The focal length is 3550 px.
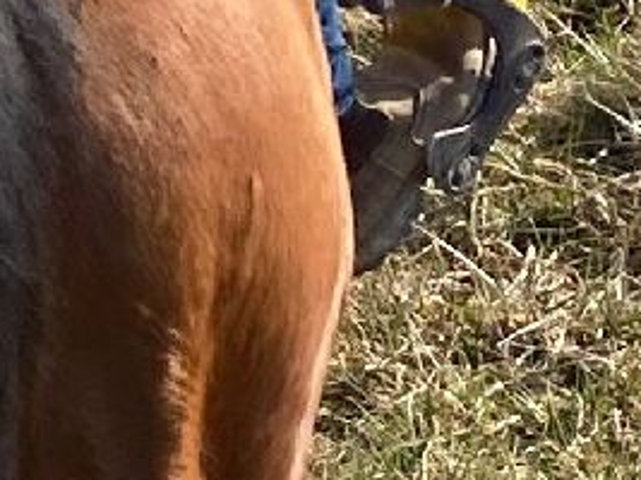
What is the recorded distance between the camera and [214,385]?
2.43 meters

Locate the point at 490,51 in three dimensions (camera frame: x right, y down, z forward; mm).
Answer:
(180, -199, 3756)

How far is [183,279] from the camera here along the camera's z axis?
226 centimetres

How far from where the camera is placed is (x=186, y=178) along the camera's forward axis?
88.4 inches

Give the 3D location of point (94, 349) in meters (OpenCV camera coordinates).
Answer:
(-0.14, 0.07, 2.23)

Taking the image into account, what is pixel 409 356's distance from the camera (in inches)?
181

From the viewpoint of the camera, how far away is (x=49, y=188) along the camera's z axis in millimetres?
2152

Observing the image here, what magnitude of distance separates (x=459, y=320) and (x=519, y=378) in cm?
16

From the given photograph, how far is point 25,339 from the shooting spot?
216 cm

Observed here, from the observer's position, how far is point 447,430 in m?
4.42

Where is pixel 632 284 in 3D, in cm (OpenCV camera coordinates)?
(42, 6, 476)

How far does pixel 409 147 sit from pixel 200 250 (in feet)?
3.94

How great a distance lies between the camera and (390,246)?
3552 millimetres

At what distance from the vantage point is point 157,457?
2347 mm
